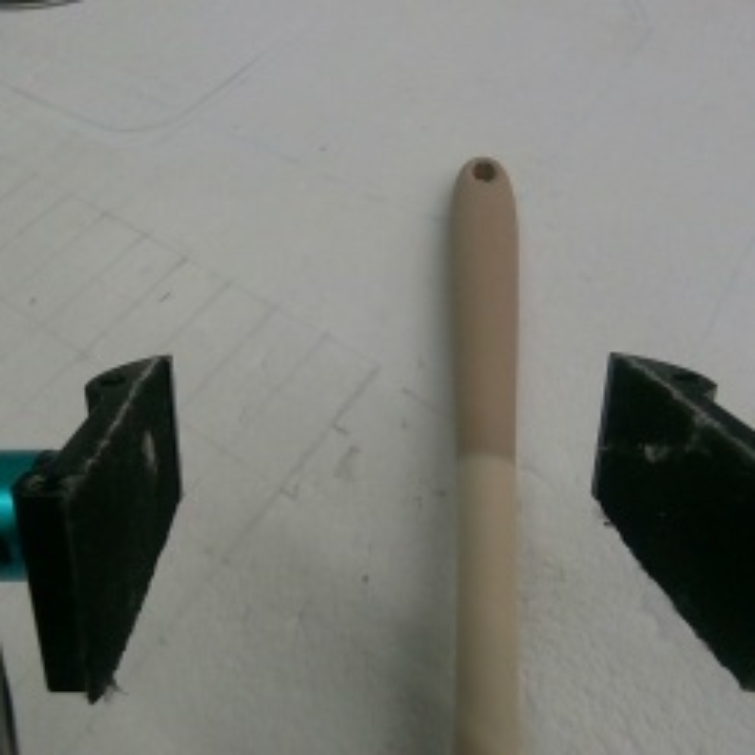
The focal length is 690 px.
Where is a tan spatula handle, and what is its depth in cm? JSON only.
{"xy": [482, 196], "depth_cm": 22.8}
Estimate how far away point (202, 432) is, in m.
0.196
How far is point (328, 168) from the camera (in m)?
0.255
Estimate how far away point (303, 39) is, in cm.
30.5
